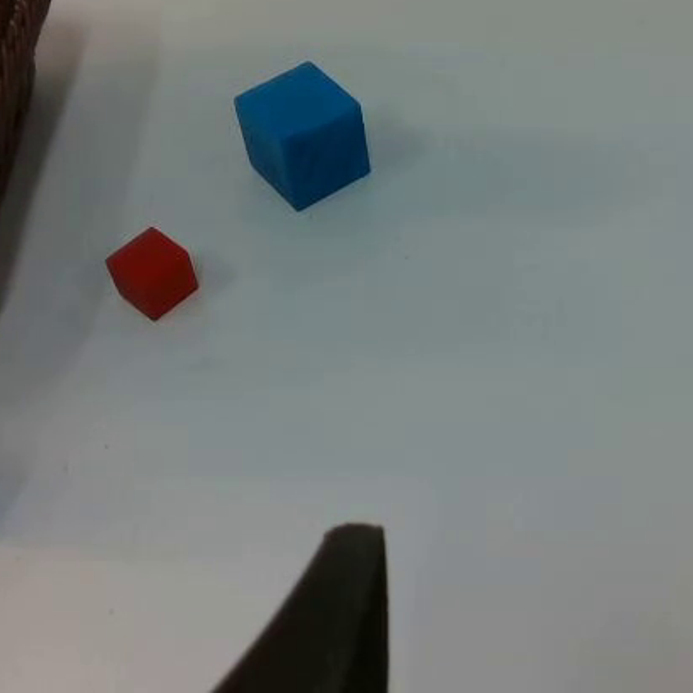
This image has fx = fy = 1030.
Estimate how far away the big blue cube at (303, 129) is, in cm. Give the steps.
Physical size ≈ 6.7 cm
Opposite edges: (277, 77), (334, 192)
Size in pixels = sqrt((334 - 277)^2 + (192 - 77)^2) = 128 px
Depth = focal length * physical size / size in pixels = 1030 * 6.7 / 128 = 53.9 cm
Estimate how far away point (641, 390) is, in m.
0.469
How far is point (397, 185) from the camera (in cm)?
56.7
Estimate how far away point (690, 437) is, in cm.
45.2
